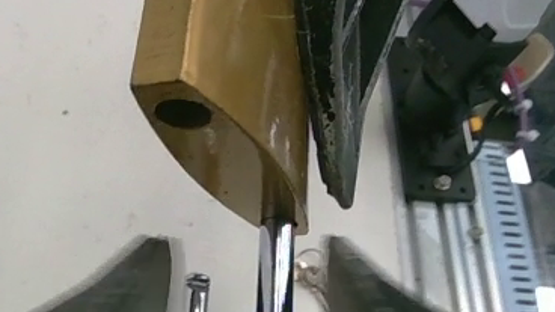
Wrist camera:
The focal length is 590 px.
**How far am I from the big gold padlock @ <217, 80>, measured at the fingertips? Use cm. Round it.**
7 cm.

